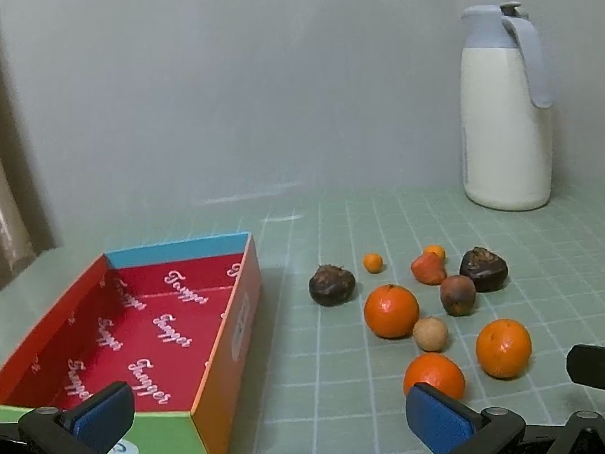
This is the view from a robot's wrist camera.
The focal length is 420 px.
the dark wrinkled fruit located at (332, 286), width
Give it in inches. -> Approx. 1.6 inches
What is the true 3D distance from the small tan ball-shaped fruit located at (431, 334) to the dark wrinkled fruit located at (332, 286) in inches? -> Approx. 4.2 inches
